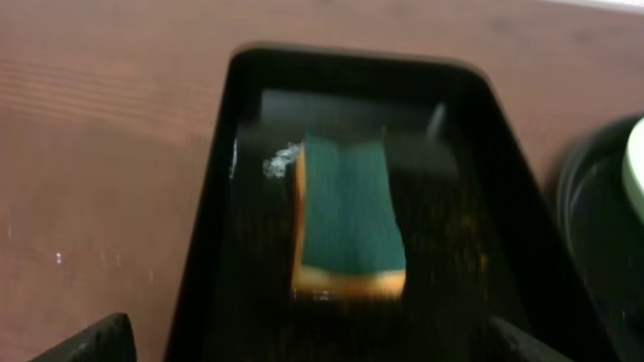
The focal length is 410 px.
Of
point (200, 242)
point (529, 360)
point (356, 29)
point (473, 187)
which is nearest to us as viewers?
point (529, 360)

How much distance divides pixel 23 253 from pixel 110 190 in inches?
2.24

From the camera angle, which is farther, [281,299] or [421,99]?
[421,99]

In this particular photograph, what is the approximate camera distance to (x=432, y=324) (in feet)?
0.70

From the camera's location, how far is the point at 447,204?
27.0 cm

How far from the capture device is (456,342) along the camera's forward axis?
20.7cm

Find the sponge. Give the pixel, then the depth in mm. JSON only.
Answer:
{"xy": [347, 218], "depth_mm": 216}

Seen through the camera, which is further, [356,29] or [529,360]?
[356,29]

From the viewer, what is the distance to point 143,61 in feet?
1.11

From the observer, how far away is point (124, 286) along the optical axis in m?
0.21

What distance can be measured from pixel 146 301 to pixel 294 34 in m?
0.28

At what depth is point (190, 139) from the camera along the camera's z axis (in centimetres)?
28.4

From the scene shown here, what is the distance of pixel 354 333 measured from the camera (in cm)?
20.4

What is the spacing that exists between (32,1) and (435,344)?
456 mm

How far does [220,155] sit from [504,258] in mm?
178

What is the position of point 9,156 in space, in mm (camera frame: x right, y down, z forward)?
(-201, -16, 253)

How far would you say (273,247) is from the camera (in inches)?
9.11

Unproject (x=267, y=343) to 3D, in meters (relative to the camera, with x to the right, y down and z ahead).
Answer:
(-0.026, 0.078, 0.195)
